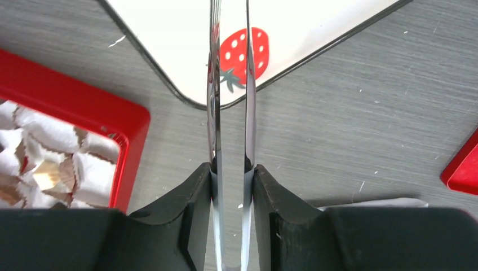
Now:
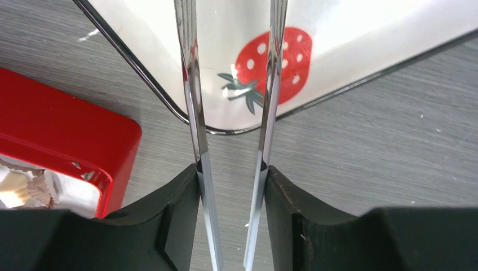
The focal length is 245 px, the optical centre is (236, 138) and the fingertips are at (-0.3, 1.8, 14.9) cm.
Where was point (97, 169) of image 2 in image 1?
[118, 132]
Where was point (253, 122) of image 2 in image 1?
[233, 99]
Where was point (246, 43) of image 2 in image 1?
[224, 40]
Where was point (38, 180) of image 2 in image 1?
[67, 163]
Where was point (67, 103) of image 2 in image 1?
[97, 93]
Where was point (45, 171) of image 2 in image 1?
[74, 155]
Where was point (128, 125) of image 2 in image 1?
[140, 111]
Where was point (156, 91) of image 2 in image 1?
[163, 79]
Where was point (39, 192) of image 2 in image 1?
[67, 175]
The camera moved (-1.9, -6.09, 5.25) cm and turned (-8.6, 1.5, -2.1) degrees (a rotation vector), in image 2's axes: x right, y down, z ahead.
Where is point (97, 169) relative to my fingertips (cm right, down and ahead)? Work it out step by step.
Same point in image 1: (118, 132)
Lens distortion: small
With the camera's turn undone = (118, 132) rotated by (8.6, -1.5, 2.1) degrees = (109, 90)
Disparity in y = 90 - 169 = -79 px
Pixels from centre = 90 - 138 = -48 px
Depth = (focal length * move down - pixels from centre * move ahead) / disparity = (245 * (-6.09) - (-48) * 5.25) / (-79) = (-1492.05 - (-252)) / (-79) = -1240.05 / (-79) = 15.7 cm
Right of the camera = (x - centre x) * depth / focal length = (97 - 236) * 15.7 / 245 = -8.9 cm
Down from the camera = (y - centre y) * depth / focal length = (169 - 138) * 15.7 / 245 = 2.0 cm
Offset = (right, down, depth) - fingertips = (-8.9, 2.0, 15.7) - (-0.3, 1.8, 14.9) = (-8.6, 0.2, 0.8) cm
Between the fingers? no
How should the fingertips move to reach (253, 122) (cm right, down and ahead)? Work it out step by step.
Same point in image 1: (233, 99)
Lens distortion: small
With the camera's turn undone = (233, 99) rotated by (8.6, -1.5, 2.1) degrees = (229, 60)
Disparity in y = 60 - 122 = -62 px
Pixels from centre = 60 - 138 = -78 px
Depth = (focal length * move down - pixels from centre * move ahead) / disparity = (245 * (-6.09) - (-78) * 5.25) / (-62) = (-1492.05 - (-409.5)) / (-62) = -1082.55 / (-62) = 17.5 cm
Right of the camera = (x - centre x) * depth / focal length = (253 - 236) * 17.5 / 245 = 1.2 cm
Down from the camera = (y - centre y) * depth / focal length = (122 - 138) * 17.5 / 245 = -1.1 cm
Offset = (right, down, depth) - fingertips = (1.2, -1.1, 17.5) - (-0.3, 1.8, 14.9) = (1.5, -2.9, 2.6) cm
Between the fingers? no
